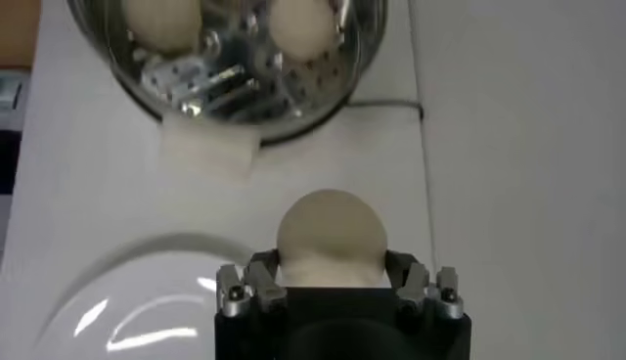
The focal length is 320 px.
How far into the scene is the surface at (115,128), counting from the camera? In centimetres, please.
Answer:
It's roughly 45.5cm from the lens.
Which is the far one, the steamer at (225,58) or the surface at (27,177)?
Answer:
The surface at (27,177) is further.
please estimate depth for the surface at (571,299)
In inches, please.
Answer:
Close to 11.9in.
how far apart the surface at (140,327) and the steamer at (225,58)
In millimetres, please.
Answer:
354mm
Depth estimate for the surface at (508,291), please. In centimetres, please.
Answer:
37.6cm or so.
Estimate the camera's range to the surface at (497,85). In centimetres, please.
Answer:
Estimated at 39.8cm.
